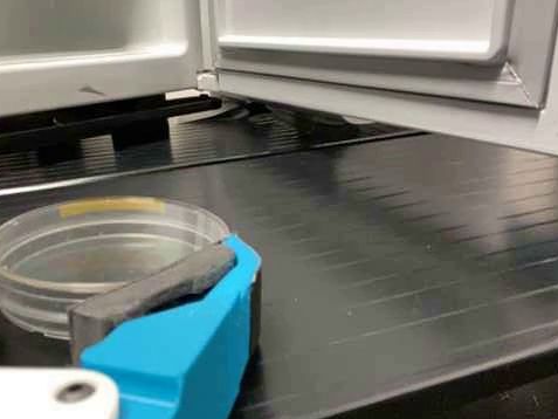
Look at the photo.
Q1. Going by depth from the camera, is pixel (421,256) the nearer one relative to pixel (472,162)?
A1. Yes

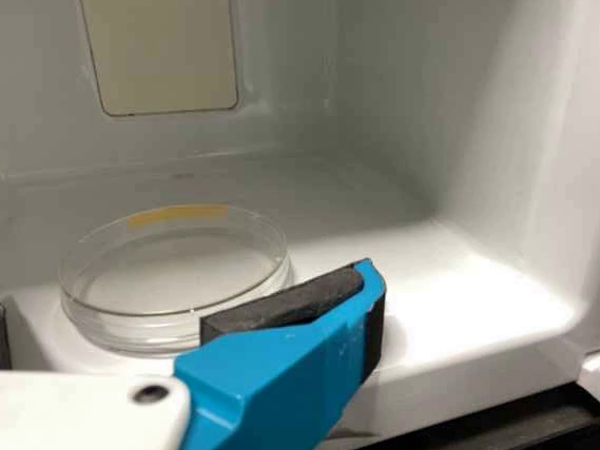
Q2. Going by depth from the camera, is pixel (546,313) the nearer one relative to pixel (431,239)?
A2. Yes

